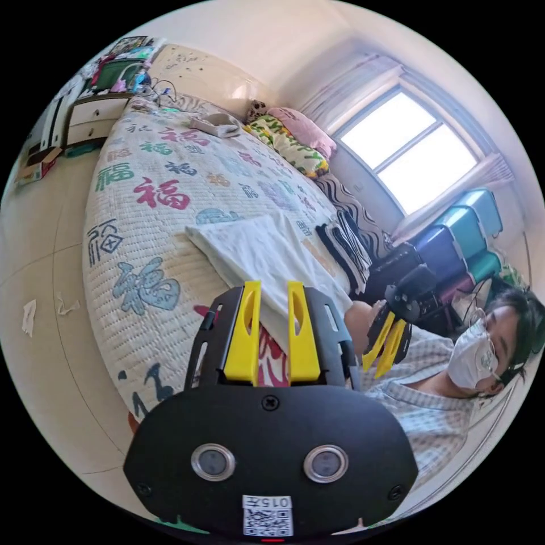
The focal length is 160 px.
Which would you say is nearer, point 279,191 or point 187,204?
point 187,204

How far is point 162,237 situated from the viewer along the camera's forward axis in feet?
0.72

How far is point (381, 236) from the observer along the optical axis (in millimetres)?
1341

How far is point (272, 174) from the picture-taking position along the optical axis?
2.371 ft

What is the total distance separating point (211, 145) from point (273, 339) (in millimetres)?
758

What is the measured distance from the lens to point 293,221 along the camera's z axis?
57.8 centimetres

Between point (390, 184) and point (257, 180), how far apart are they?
1.93 meters

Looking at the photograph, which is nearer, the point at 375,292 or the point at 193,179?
the point at 193,179

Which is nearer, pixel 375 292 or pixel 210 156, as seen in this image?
pixel 210 156

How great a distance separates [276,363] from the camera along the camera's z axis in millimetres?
220

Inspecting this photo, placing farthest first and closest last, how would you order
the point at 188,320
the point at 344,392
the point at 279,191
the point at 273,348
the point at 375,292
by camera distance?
the point at 375,292, the point at 279,191, the point at 273,348, the point at 188,320, the point at 344,392

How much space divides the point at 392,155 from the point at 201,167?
2.32 metres

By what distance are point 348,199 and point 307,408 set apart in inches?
70.17

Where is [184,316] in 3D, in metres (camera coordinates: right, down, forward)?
(-0.116, 0.051, 0.184)

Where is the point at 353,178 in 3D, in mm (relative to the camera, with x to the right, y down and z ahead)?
(966, -1202, 1580)

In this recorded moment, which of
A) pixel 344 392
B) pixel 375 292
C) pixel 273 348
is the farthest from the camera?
pixel 375 292

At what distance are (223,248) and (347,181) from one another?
2024 millimetres

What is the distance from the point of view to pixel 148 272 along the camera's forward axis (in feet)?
0.59

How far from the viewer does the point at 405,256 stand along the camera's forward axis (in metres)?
1.01

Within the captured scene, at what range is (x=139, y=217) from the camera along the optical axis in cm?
20.3

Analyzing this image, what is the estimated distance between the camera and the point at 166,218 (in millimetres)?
239

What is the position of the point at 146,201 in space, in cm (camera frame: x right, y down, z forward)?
(-24.5, -14.5, 22.4)

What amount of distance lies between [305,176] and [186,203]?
56.81 inches
